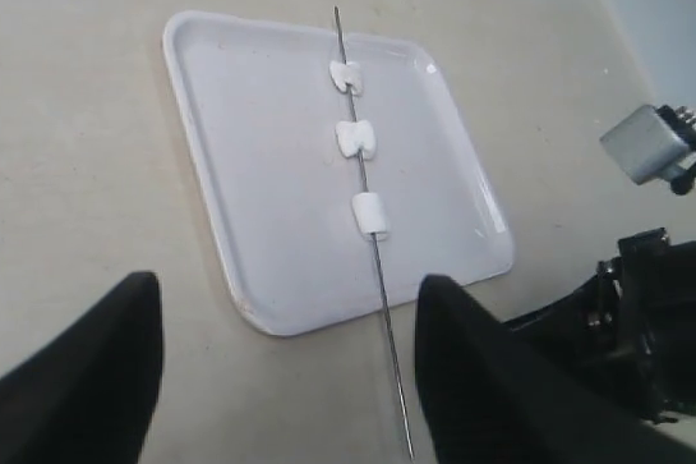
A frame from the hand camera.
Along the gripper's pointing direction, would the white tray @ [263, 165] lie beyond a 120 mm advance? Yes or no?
Yes

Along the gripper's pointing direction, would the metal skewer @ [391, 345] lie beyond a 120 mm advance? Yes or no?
Yes

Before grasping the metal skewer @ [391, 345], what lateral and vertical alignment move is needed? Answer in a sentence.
You'd go 59 mm to the right and 160 mm down.

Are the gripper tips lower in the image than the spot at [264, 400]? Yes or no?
No.

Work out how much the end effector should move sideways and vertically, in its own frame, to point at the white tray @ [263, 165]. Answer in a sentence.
The sideways and vertical offset from the gripper's axis to the white tray @ [263, 165] is 15 mm to the left and 65 mm down.

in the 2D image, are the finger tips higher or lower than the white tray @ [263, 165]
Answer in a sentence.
The finger tips are lower in the 2D image.

